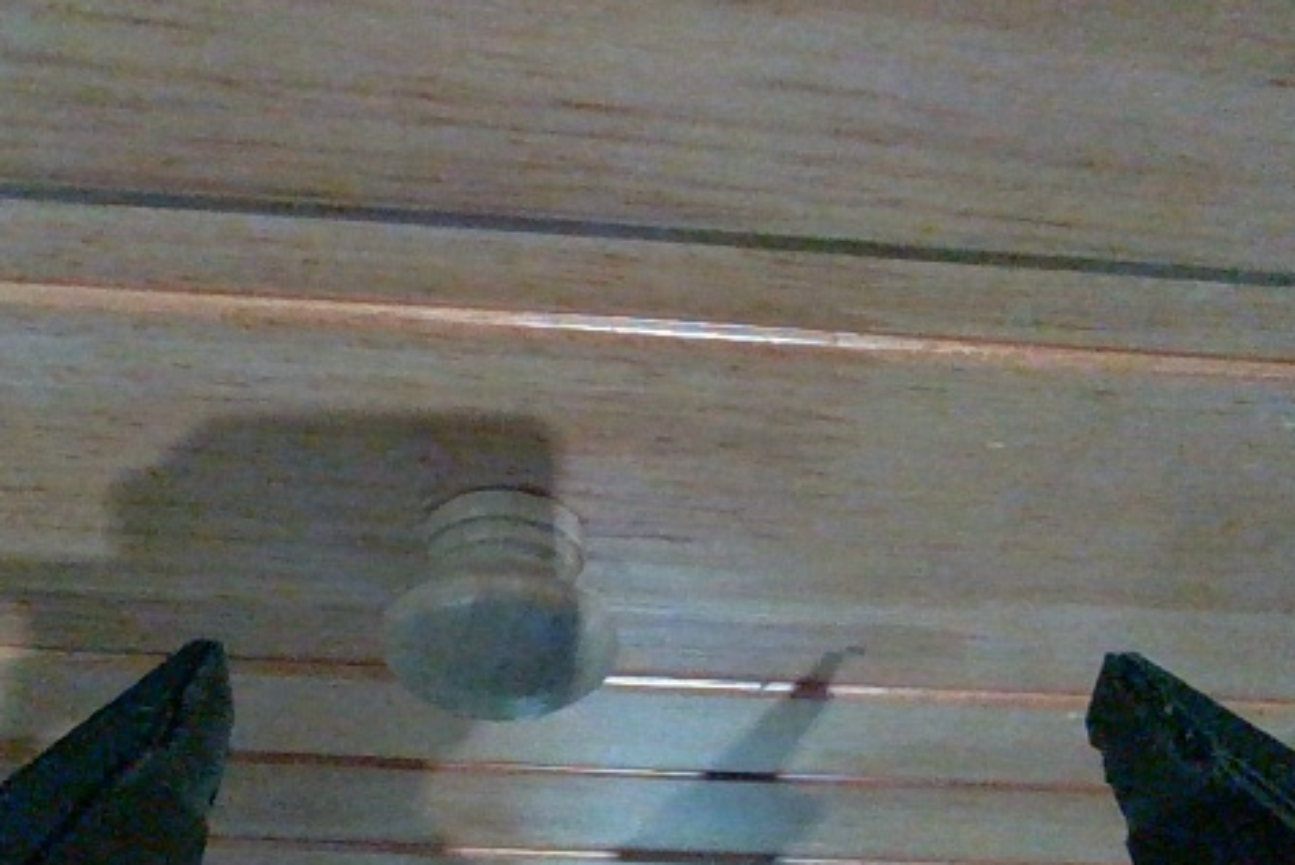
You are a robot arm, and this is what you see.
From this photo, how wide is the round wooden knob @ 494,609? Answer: Maybe 19 millimetres.
